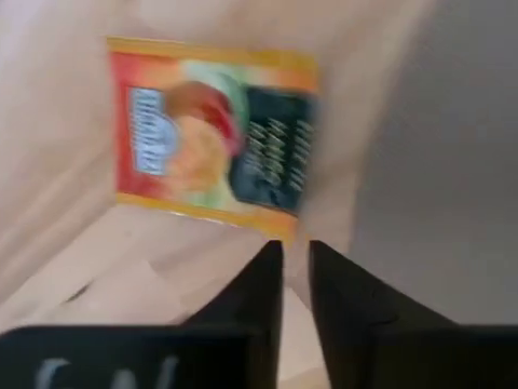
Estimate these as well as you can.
Input: How far is the orange-yellow Ahmad tea sachet at x=215, y=106 from where the fingertips are? I need it in cm. Leave out the unit.
Output: 6.0
